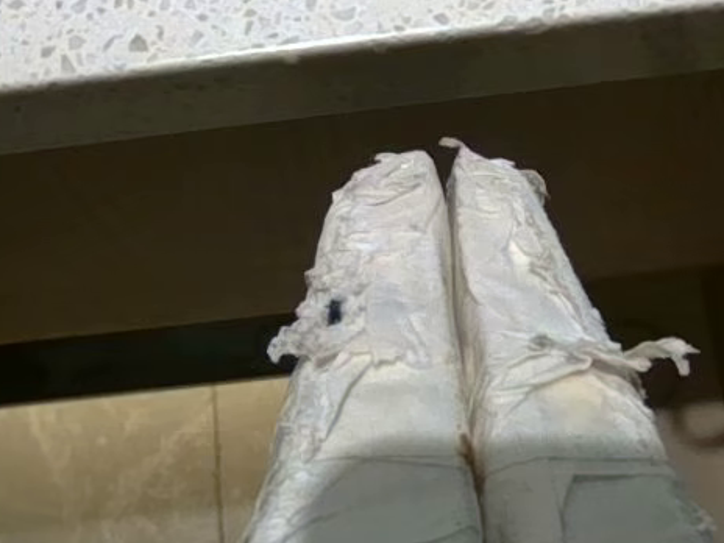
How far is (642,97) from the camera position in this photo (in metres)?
0.322

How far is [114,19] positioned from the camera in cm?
24.9

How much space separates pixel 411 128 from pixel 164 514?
616mm

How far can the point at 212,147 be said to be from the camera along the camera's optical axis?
1.028ft

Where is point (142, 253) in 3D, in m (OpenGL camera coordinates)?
(-0.095, 0.008, -0.432)

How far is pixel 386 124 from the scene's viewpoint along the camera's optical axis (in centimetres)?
30.7

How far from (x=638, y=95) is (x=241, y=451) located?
1.995 ft

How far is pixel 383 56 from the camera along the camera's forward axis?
0.250 m

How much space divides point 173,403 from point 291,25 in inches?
25.96

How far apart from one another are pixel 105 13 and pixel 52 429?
675 mm

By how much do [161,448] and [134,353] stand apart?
0.084m

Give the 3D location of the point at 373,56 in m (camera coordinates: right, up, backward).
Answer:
(0.003, 0.054, -0.249)

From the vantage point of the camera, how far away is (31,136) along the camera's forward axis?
264 millimetres

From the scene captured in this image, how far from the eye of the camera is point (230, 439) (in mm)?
857

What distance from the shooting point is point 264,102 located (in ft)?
0.863

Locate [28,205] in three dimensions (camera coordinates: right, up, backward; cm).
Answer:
(-11.7, 2.3, -35.0)

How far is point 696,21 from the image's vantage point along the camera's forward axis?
0.828 ft
